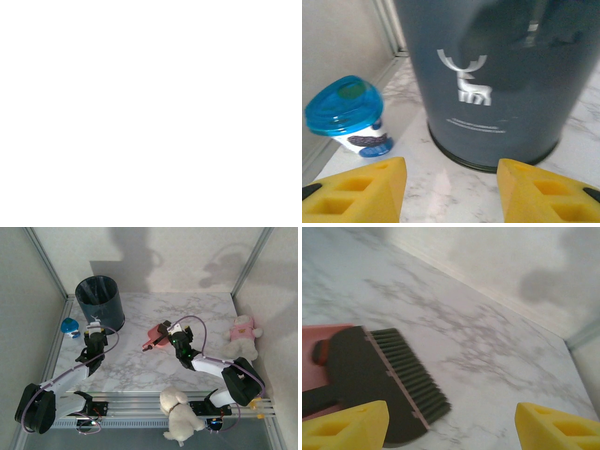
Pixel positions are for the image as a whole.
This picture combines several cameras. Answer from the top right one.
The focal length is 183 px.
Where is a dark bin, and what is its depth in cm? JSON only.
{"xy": [497, 79], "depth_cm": 14.1}
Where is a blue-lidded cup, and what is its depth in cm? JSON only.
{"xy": [346, 116], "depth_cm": 22.4}
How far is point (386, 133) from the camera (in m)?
0.275
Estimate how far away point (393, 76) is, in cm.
44.9
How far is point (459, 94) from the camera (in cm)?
16.6
